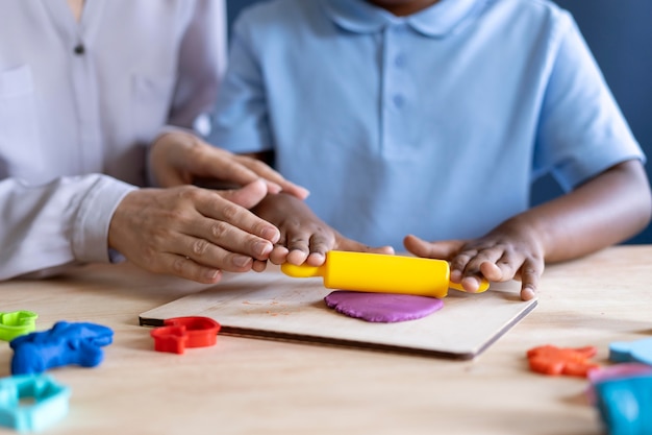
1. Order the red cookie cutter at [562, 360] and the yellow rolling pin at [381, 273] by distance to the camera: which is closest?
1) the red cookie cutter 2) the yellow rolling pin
1)
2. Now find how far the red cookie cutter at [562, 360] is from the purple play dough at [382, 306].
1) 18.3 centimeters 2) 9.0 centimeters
1)
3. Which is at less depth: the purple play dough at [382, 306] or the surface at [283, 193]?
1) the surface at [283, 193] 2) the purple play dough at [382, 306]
2)
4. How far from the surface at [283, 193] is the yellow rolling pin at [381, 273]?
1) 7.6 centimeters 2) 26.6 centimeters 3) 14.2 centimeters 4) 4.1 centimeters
2)
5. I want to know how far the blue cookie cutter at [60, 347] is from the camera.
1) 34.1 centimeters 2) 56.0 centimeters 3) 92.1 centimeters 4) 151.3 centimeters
3)
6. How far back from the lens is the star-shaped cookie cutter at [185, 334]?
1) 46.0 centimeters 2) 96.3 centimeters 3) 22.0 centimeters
2)
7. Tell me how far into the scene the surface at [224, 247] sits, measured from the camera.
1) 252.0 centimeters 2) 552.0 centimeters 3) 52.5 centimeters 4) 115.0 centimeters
4)
